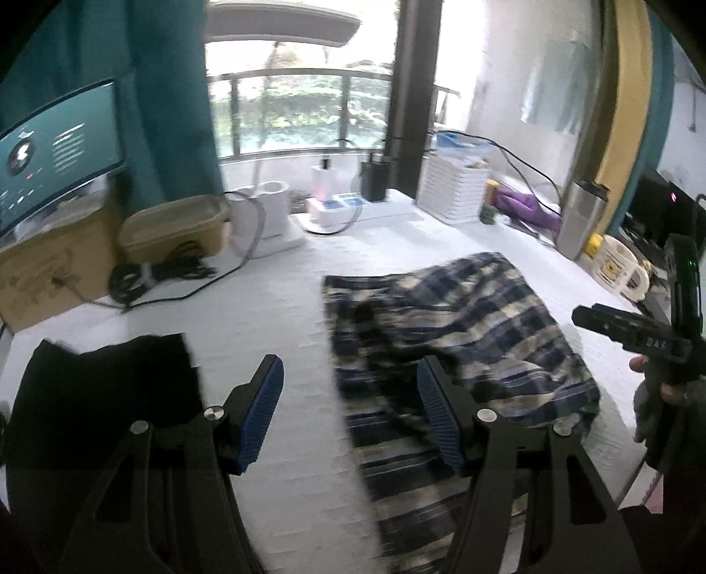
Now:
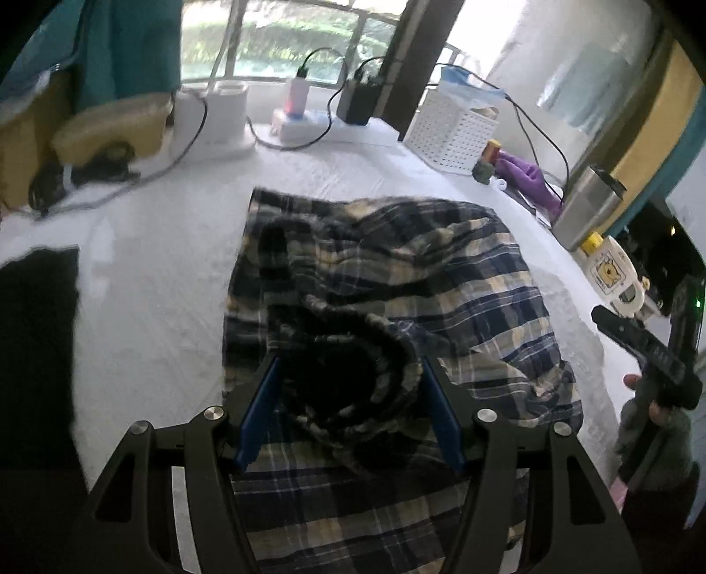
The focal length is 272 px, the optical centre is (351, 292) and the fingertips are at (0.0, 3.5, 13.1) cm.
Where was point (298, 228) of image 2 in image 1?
[378, 305]
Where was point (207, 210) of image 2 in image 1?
[288, 296]
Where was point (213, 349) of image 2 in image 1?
[326, 392]
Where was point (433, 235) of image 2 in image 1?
[458, 288]
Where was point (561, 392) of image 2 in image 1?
[572, 374]
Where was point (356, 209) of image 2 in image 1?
[406, 282]
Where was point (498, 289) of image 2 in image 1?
[511, 314]
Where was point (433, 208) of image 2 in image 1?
[455, 269]
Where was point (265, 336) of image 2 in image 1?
[365, 377]
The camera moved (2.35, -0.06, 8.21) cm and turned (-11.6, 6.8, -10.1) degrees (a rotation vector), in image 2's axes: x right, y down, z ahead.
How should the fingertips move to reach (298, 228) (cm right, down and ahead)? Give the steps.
In image 1: (378, 305)
Lens distortion: small
With the camera's turn undone = (378, 305) rotated by (11.6, -6.8, 10.1) degrees = (348, 252)
Parallax in x = 348 - 298 = 50 px
Pixels from centre = 348 - 351 = -3 px
Depth = (focal length · move right - pixels from centre · move ahead) / parallax = (272 · 2.35 - (-3) · 8.21) / 50 = (639.2 - (-24.63)) / 50 = 663.83 / 50 = 13.3 cm
Right of the camera = (x - centre x) · depth / focal length = (298 - 351) · 13.3 / 272 = -2.6 cm
Down from the camera = (y - centre y) · depth / focal length = (228 - 292) · 13.3 / 272 = -3.1 cm
Offset = (right, down, depth) - fingertips = (-2.6, -3.1, 13.3) - (0.0, 3.5, 13.1) = (-2.6, -6.6, 0.2) cm
Would closing now pinch that exact spot? no
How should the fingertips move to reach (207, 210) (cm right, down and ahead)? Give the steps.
In image 1: (288, 296)
Lens distortion: too large to triangulate
Estimated depth ≈ 20.0 cm
Right of the camera ≈ -12.2 cm
Down from the camera ≈ -7.0 cm
Offset = (right, down, depth) - fingertips = (-12.2, -7.0, 20.0) - (0.0, 3.5, 13.1) = (-12.2, -10.5, 6.9) cm
Would closing now pinch that exact spot? no
